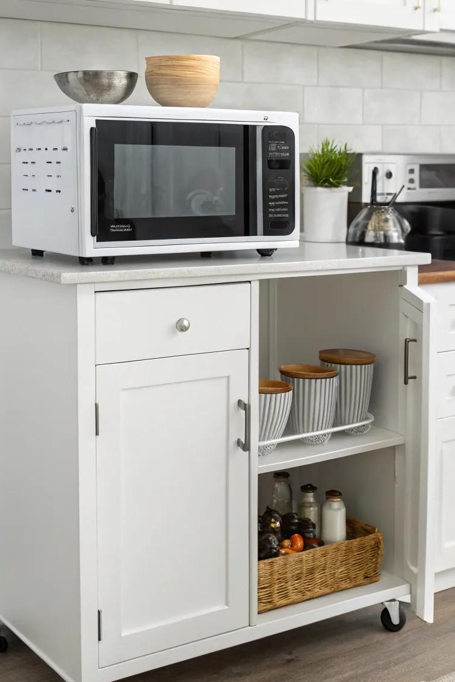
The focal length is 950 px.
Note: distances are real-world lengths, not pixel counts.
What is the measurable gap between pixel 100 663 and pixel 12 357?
671 millimetres

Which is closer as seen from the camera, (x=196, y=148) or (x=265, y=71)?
(x=196, y=148)

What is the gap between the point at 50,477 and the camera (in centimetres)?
196

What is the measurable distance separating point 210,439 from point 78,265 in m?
0.45

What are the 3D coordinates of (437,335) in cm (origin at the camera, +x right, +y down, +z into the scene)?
(54, -1, 241)

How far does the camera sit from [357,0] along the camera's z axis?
2.38 meters

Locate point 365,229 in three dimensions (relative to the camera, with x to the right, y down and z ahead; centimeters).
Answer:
(39, -31, 265)

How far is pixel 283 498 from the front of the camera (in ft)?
7.95

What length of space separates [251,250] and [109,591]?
0.82m

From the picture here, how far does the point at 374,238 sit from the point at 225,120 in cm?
78

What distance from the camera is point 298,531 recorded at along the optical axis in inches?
92.7

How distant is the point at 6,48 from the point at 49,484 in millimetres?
1050

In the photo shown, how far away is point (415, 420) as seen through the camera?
228 cm

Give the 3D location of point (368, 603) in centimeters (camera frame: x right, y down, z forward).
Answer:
(34, 63, 227)

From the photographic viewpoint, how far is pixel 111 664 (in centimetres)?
191

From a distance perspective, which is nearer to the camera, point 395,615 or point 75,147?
point 75,147

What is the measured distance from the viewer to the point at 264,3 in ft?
7.26

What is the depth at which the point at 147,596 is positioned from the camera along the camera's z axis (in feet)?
6.39

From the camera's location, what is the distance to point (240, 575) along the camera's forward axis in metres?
2.07

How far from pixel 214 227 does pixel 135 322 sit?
31 cm

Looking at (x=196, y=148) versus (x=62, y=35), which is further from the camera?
(x=62, y=35)
